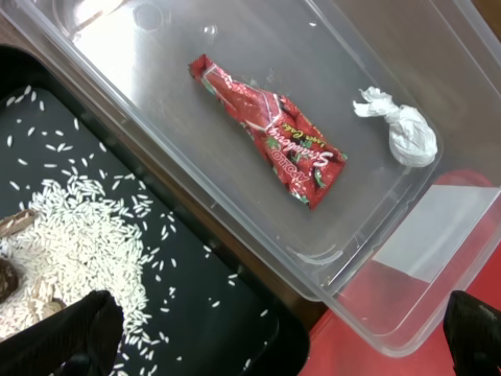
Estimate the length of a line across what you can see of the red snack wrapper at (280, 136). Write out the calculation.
Actual size ≈ 13.4 cm
Edges: (201, 57), (330, 186)
Apparent size = √((330 - 201)² + (186 - 57)²) = 182 px
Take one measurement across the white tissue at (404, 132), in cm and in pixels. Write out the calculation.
Actual size ≈ 7.9 cm
Edges: (367, 90), (431, 162)
Apparent size = √((431 - 367)² + (162 - 90)²) = 96 px
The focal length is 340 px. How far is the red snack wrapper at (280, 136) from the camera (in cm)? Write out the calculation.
Depth = focal length · actual size / apparent size = 340 · 13.4 / 182 = 25.0 cm
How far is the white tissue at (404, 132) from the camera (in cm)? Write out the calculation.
Depth = focal length · actual size / apparent size = 340 · 7.9 / 96 = 28.0 cm
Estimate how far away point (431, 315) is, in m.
0.18
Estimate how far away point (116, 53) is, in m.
0.23
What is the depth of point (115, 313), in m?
0.09
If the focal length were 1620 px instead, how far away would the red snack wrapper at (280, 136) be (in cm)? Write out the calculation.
Depth = focal length · actual size / apparent size = 1620 · 13.4 / 182 = 119.3 cm
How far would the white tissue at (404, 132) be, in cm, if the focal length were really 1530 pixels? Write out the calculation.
Depth = focal length · actual size / apparent size = 1530 · 7.9 / 96 = 125.9 cm
